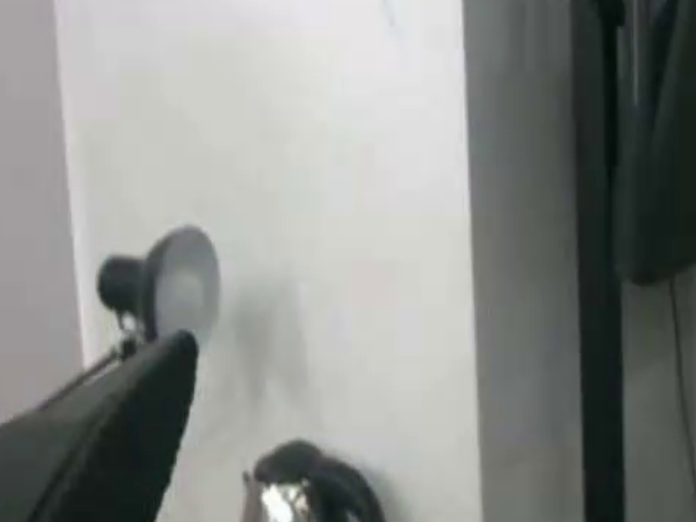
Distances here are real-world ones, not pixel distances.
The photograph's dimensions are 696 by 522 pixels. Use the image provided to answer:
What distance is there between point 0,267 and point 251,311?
531mm

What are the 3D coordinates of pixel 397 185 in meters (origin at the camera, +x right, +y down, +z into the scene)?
(0.062, -0.067, 0.849)

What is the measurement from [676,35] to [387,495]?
1.754 feet

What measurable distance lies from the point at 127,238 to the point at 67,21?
12.56 inches

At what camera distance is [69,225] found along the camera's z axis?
4.415ft

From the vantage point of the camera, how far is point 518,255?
0.847m

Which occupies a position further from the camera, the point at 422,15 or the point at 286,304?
the point at 286,304

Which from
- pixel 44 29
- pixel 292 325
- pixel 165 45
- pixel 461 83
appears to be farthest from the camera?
pixel 44 29

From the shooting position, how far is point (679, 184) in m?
0.687

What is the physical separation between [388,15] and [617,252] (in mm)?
341

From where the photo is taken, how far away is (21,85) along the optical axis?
129.9 cm

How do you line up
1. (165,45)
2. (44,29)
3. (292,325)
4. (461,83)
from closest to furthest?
(461,83)
(292,325)
(165,45)
(44,29)

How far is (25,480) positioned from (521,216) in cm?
80.6

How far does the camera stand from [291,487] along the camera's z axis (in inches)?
33.56

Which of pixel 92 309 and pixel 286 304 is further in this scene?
pixel 92 309

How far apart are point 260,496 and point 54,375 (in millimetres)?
645

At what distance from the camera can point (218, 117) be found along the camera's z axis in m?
1.055

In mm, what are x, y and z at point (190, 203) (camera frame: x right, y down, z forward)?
(-237, -66, 1117)

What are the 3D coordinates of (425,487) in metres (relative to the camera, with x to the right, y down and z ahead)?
(0.097, 0.210, 0.864)

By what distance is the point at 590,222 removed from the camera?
31.62 inches

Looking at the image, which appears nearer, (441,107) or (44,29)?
(441,107)

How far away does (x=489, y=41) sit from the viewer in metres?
0.803

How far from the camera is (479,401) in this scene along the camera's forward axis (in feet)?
2.642
